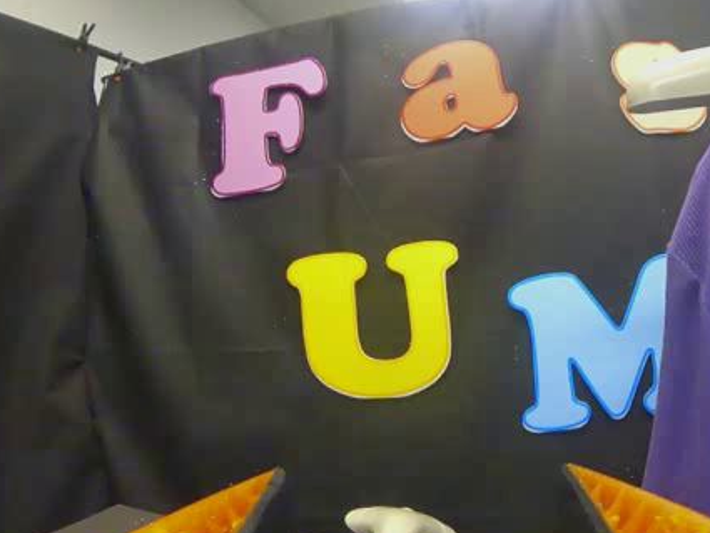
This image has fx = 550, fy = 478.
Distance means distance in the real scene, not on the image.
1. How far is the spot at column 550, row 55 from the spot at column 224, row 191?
Approx. 72.4 centimetres
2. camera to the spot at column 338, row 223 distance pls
Approx. 103.1 centimetres
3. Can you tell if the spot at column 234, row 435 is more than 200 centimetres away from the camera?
No
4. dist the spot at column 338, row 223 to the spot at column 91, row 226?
Approx. 58.3 centimetres
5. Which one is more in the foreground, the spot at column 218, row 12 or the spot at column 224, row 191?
The spot at column 224, row 191
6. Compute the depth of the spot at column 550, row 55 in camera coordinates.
Approx. 96.0 centimetres
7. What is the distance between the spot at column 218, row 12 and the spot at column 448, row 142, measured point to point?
Approx. 208.5 centimetres
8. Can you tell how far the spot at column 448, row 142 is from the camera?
Approx. 99.3 centimetres
